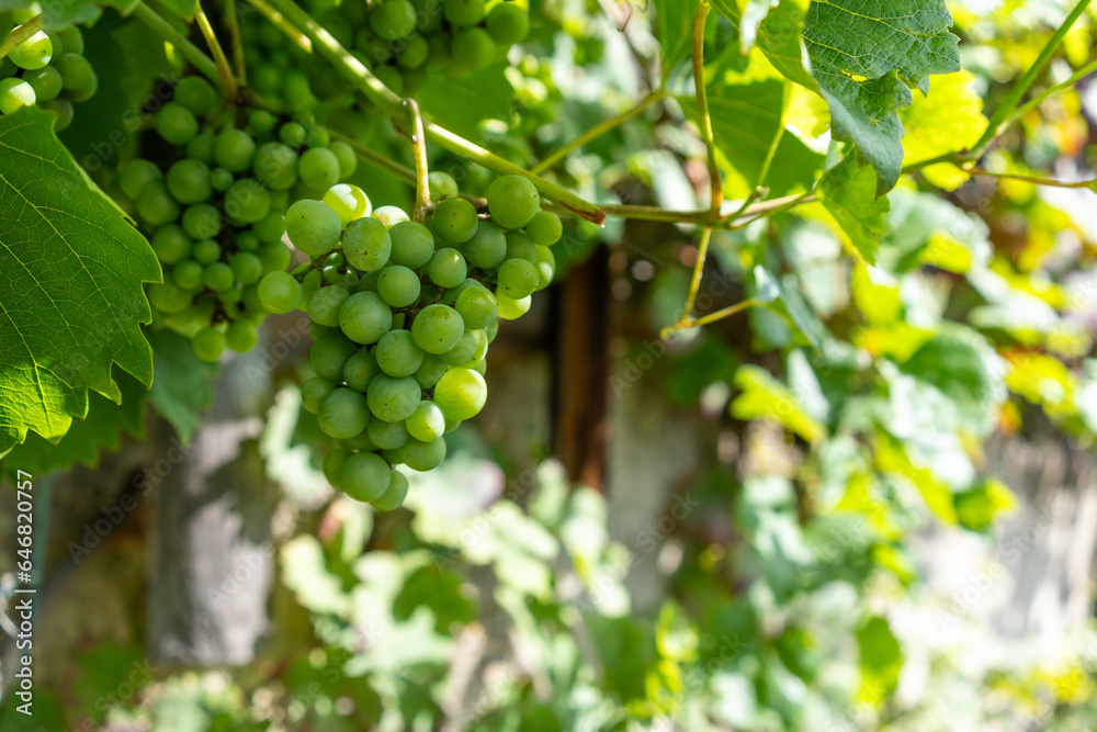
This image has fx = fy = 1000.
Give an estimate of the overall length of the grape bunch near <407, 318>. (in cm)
9.6
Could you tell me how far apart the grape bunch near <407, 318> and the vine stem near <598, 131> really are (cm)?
13.0
